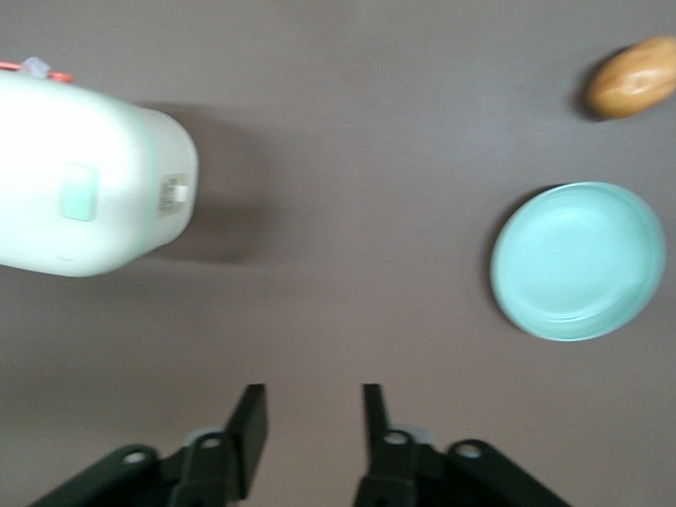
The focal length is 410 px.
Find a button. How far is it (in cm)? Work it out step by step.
Location: (78, 185)
Endpoints: (76, 219), (82, 166)
Size in the image = √((82 - 76)² + (219 - 166)²) = 53 px
Actual size ≈ 4.3 cm
Distance = focal length · actual size / size in the image = 410 · 4.3 / 53 = 33.3 cm
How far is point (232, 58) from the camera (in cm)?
47.0
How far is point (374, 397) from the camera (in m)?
0.140
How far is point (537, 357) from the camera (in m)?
0.540
